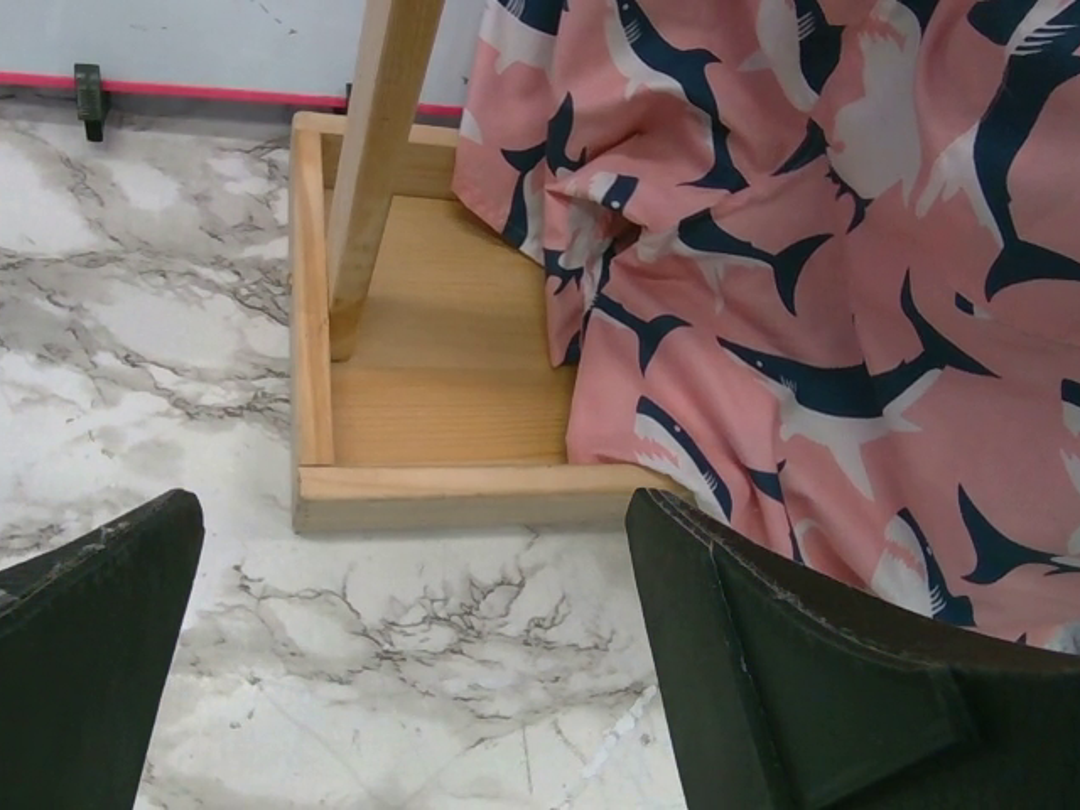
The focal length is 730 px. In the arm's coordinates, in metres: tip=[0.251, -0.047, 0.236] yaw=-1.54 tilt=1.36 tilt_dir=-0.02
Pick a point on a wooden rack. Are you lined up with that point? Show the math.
Wooden rack: pixel (429, 388)
Where the gripper would land if it went straight down: (319, 671)
Offset right in the image: about 0.050 m
Offset up in the image: about 0.156 m
Image right, in the arm's axes = (cos(yaw), sin(yaw)) = (cos(-1.54), sin(-1.54)) = (0.031, -1.000)
Image up, in the arm's axes = (-sin(yaw), cos(yaw)) = (1.000, 0.031)
Move = offset right * image right + offset up * image up = 0.050 * (0.031, -1.000) + 0.156 * (1.000, 0.031) = (0.158, -0.045) m
New position = tip + move = (0.251, -0.047) + (0.158, -0.045) = (0.409, -0.092) m
Length of the move = sqrt(0.158^2 + (-0.045)^2) = 0.164 m
Lined up (within 0.02 m)? 0.164 >= 0.02, so no
